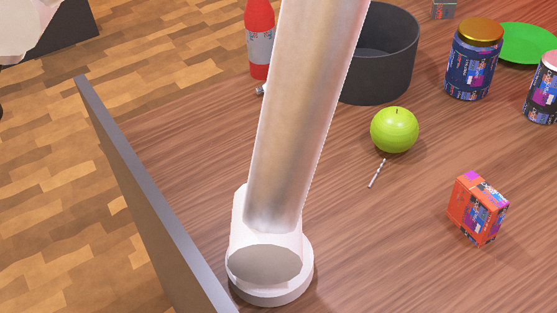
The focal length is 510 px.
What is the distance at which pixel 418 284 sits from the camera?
0.722 m

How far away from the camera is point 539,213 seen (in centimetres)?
79.5

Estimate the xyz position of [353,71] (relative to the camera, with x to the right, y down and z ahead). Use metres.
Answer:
(0.137, -0.155, 0.938)

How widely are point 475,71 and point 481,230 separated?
0.334 m

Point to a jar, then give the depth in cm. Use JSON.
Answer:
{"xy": [473, 58], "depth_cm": 91.3}

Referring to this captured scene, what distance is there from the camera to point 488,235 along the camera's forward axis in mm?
743

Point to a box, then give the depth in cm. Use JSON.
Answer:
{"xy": [476, 208], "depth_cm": 72.4}

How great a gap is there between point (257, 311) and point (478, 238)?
337 mm

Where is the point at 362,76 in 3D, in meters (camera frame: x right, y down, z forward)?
(0.154, -0.146, 0.941)

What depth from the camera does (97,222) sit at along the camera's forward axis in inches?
62.75

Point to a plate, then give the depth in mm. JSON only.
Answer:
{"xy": [525, 43], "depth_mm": 1100}

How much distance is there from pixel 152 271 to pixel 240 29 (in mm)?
1261

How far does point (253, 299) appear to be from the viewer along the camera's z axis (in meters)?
0.697

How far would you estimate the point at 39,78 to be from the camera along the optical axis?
2142mm

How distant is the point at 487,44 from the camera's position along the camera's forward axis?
2.930ft

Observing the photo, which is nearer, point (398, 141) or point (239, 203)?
point (239, 203)

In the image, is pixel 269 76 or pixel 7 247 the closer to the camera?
pixel 269 76

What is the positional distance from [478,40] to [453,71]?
83 millimetres

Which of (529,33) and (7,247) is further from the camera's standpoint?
(7,247)

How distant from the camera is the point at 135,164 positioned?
2.430ft
